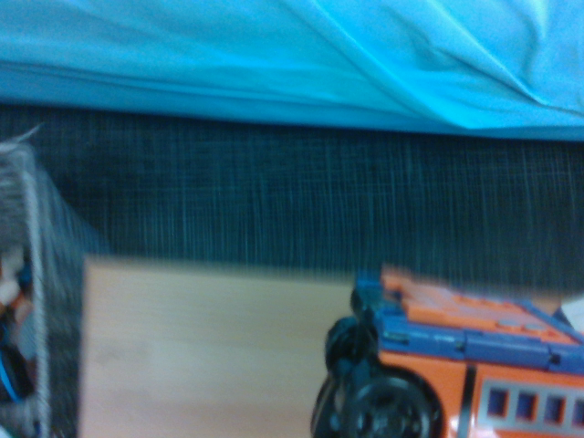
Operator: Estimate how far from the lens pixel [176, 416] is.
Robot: 0.349 meters
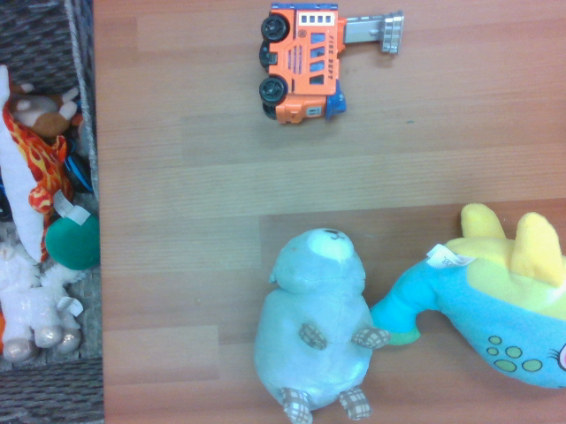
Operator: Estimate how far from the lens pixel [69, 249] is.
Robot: 0.828 meters
